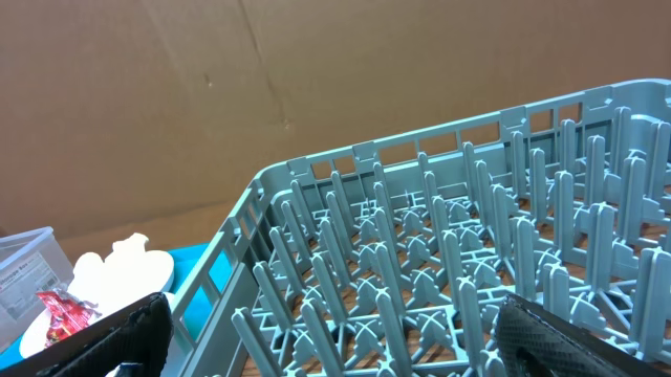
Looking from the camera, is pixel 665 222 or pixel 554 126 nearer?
pixel 665 222

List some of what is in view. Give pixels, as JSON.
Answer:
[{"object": "rack", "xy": [460, 261]}]

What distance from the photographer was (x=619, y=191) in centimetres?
35.0

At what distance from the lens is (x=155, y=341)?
3.44 inches

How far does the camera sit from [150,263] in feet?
1.625

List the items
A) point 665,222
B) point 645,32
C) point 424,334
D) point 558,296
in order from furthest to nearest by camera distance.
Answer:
point 645,32 > point 665,222 > point 424,334 > point 558,296

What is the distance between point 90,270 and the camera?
1.601ft

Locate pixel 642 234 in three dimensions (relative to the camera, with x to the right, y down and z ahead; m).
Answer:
(0.289, 0.044, 0.314)

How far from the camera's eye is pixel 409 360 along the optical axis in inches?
9.78

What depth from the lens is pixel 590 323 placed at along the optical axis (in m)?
0.239

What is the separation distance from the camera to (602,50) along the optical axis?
0.499 meters

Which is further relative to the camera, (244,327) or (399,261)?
(399,261)

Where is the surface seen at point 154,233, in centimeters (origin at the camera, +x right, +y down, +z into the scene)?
(-34.3, 8.9, 65.3)

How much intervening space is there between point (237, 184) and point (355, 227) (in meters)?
0.322

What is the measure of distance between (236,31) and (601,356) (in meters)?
0.588

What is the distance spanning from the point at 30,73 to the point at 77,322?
18.69 inches

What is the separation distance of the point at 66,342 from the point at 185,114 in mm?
610

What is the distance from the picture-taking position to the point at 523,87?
535mm
